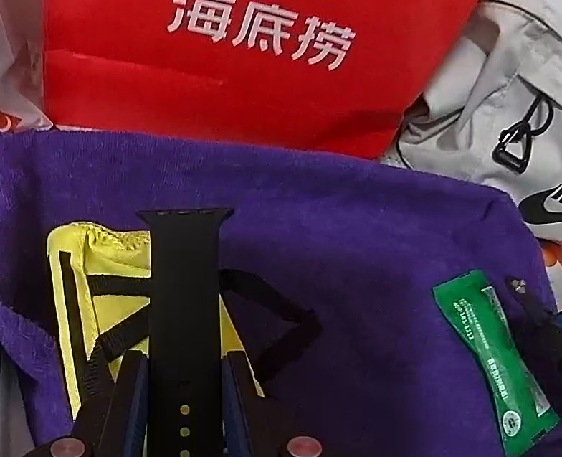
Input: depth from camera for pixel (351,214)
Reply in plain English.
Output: It's 273 millimeters away.
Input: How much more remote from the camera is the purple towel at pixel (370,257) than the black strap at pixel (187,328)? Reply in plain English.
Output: Looks like 145 millimeters.
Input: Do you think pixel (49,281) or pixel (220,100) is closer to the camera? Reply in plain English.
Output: Pixel (49,281), by the look of it.
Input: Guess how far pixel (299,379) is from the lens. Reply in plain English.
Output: I'd say 198 millimeters.
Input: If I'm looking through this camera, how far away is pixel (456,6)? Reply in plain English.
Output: It's roughly 212 millimeters from the lens.
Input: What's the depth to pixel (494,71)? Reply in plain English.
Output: It's roughly 277 millimeters from the lens.
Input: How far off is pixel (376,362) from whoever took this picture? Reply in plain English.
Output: It's about 222 millimeters away.
